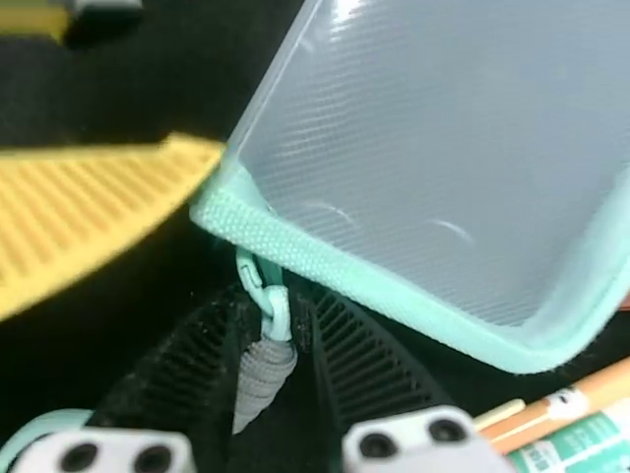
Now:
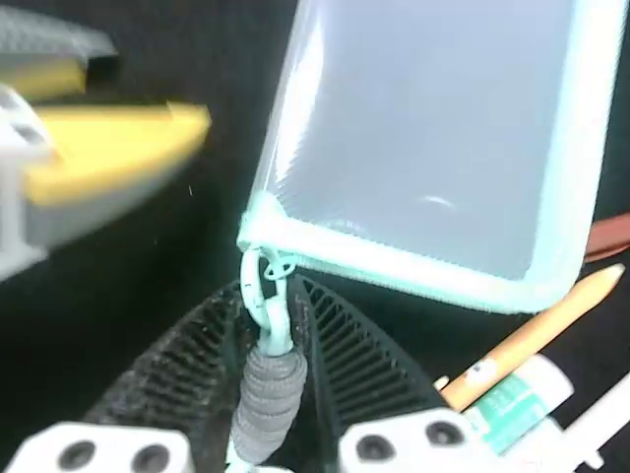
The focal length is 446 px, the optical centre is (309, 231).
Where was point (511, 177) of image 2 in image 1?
out of view
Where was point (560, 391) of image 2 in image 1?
out of view
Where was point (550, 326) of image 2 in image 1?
out of view
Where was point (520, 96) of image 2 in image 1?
out of view
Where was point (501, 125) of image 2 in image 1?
out of view
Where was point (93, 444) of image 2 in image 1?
on the gripper
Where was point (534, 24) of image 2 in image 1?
out of view
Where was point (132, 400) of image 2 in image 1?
on the gripper
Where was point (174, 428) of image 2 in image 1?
on the gripper
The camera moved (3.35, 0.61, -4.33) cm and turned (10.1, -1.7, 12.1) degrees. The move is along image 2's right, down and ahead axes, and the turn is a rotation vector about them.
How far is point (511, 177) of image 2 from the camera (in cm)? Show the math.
In image 1: out of view, so can't triangulate
Depth by eye ≈ 17.3 cm
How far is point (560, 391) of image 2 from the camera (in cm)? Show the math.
In image 1: out of view, so can't triangulate
Depth by eye ≈ 17.1 cm
